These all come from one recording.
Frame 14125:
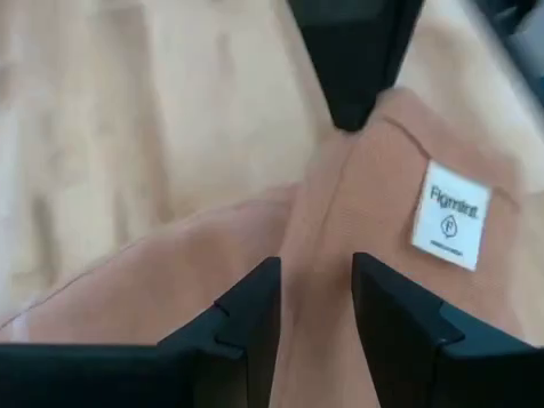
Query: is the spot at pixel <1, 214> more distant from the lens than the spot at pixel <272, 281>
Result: yes
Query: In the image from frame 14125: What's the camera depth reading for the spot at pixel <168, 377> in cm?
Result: 3.5cm
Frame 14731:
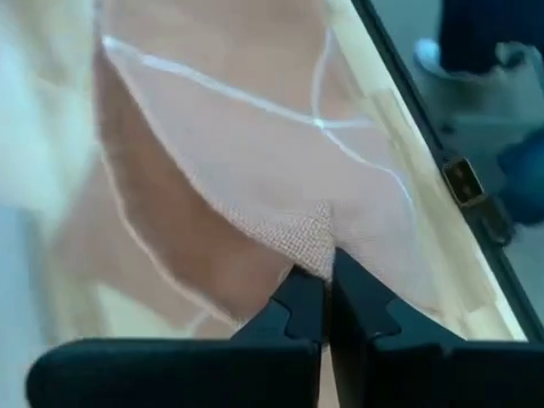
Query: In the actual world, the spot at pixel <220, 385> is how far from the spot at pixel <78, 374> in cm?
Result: 1.3cm
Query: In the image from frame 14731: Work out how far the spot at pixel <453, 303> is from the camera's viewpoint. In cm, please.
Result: 34.3cm
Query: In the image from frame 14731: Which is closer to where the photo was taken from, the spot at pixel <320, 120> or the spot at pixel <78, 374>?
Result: the spot at pixel <78, 374>
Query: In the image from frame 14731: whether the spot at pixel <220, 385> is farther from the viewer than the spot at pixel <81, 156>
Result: no
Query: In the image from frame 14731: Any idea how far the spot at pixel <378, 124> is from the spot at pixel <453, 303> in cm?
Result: 19.2cm
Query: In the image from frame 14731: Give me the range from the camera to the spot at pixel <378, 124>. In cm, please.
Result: 38.0cm
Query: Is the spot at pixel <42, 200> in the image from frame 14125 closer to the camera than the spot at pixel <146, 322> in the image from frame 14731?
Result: yes
